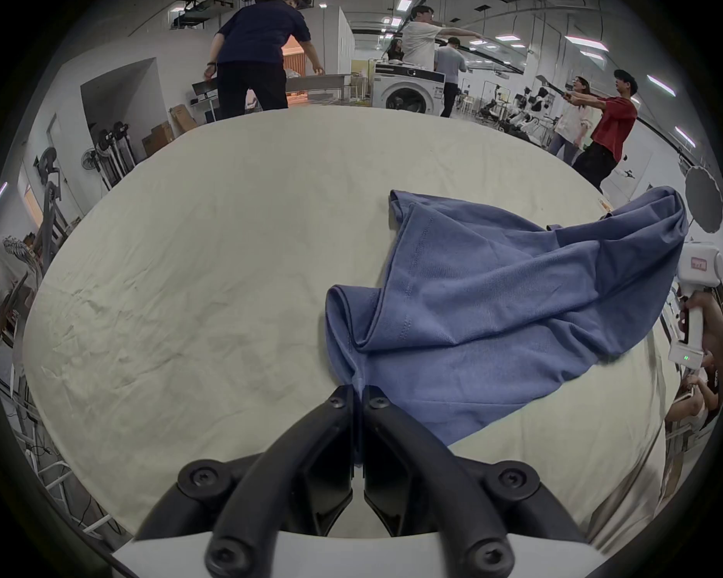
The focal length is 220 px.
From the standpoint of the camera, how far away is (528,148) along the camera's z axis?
0.640 metres

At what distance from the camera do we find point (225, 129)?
0.552m

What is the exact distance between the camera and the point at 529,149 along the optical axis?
2.084 feet

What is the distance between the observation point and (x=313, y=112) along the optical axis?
60.9 centimetres

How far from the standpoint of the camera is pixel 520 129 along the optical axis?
2.868 m

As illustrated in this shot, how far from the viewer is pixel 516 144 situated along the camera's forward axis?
62.6cm

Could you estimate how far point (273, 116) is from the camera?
0.612 meters
